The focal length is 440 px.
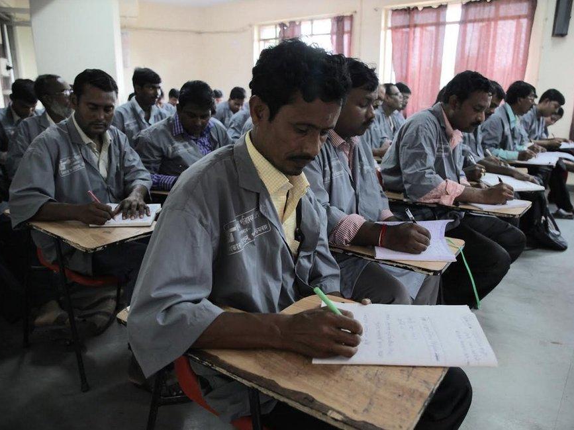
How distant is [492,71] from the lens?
6.67m

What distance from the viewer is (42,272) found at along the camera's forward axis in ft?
10.2

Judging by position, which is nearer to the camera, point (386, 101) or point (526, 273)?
point (526, 273)

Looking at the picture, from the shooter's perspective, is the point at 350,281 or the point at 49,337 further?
the point at 49,337

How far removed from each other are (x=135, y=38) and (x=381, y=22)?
17.6 ft

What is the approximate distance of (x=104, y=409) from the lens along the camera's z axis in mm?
1814

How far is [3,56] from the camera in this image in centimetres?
681

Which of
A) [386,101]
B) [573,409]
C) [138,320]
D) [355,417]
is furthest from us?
[386,101]

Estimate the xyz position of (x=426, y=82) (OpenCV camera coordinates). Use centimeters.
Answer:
(234, -223, 728)

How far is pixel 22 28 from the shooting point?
8041 millimetres

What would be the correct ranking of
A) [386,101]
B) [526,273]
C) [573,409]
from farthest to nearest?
[386,101] > [526,273] > [573,409]

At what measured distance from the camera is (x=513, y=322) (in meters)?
2.58

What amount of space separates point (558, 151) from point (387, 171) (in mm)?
3855

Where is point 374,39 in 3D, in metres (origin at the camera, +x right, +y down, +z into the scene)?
(1.55, -3.11, 7.69)

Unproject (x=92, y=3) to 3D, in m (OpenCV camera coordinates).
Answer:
(-2.16, -2.35, 4.86)

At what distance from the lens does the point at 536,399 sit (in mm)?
1884

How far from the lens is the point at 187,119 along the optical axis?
302cm

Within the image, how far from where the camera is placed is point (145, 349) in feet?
2.86

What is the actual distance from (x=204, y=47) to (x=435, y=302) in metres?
9.36

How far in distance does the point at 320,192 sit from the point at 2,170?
2.84 meters

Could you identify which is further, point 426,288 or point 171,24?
point 171,24

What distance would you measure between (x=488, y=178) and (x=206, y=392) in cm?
267

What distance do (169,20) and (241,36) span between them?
172 cm
